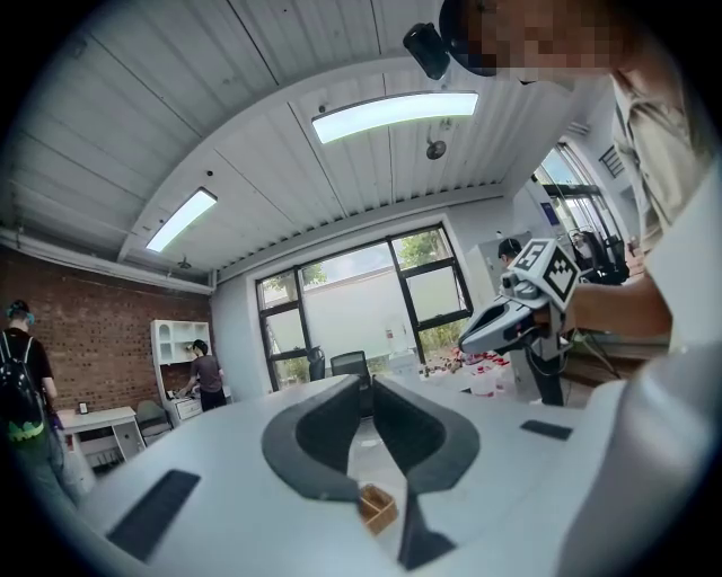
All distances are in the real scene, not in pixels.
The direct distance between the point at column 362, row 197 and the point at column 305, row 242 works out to 1.10m.
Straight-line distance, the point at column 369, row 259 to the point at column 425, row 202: 1.27m.
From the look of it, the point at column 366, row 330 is 2.60m from the camera.
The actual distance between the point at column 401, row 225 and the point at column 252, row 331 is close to 3.03m.
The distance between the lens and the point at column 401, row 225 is 2.51m.
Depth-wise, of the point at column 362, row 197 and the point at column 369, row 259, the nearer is the point at column 362, row 197.
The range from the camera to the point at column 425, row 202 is 2.33m.
